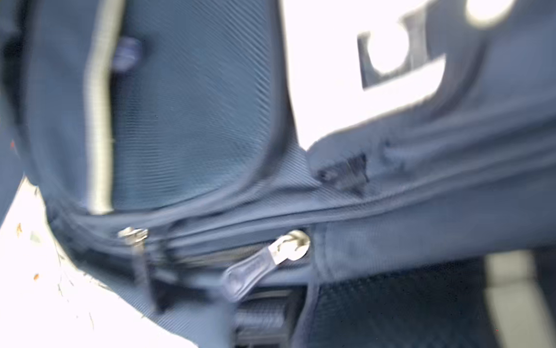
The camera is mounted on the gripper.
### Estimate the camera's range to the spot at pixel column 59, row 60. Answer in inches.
7.7 inches

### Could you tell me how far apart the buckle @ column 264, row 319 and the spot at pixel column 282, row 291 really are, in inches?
0.5 inches

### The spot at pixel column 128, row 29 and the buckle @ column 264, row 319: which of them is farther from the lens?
the spot at pixel column 128, row 29

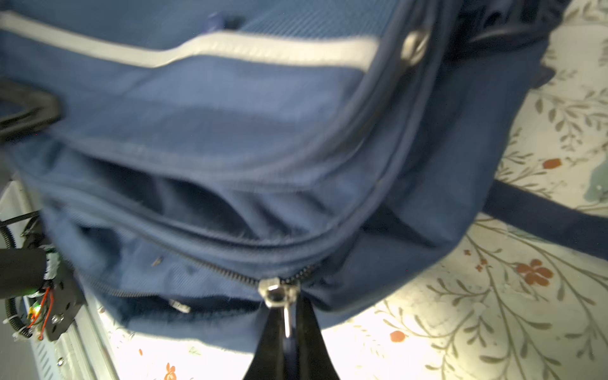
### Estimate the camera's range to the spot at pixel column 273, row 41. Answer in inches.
2.6 inches

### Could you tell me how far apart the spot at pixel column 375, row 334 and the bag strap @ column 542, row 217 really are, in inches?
5.2 inches

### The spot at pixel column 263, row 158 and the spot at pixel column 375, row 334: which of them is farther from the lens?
the spot at pixel column 375, row 334

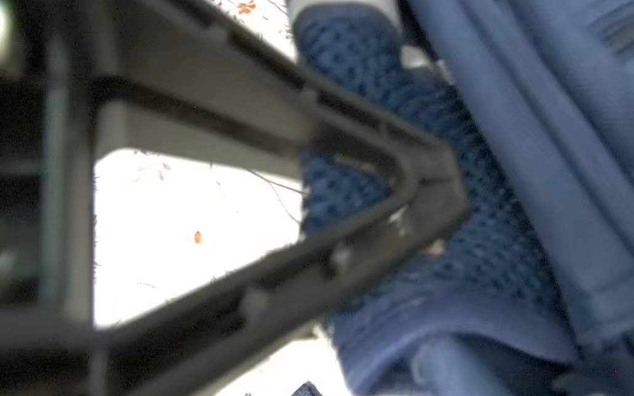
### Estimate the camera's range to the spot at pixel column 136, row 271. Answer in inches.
10.3 inches

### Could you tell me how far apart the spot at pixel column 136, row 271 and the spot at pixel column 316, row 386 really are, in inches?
5.1 inches

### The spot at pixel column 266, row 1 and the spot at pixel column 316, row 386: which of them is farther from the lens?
the spot at pixel column 266, row 1

